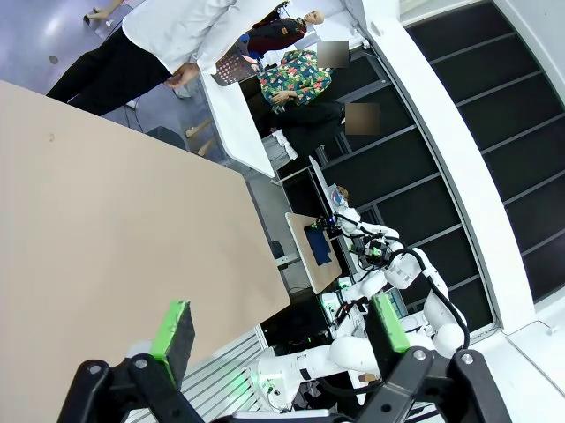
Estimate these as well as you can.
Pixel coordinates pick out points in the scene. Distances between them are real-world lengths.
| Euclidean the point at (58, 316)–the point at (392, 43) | 5.40 m |
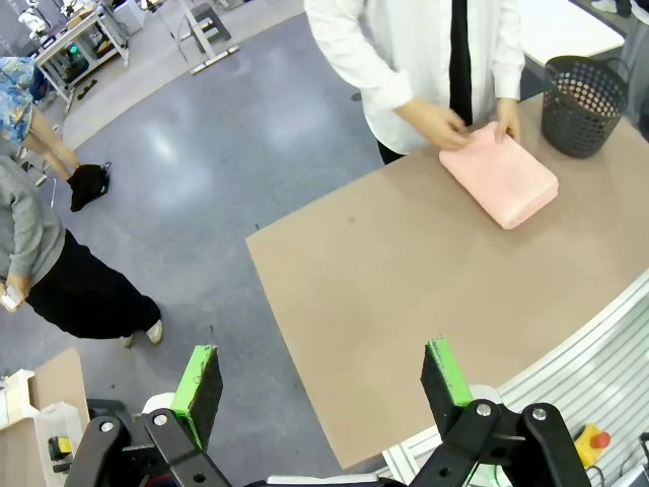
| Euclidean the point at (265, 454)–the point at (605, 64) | 1.91 m |
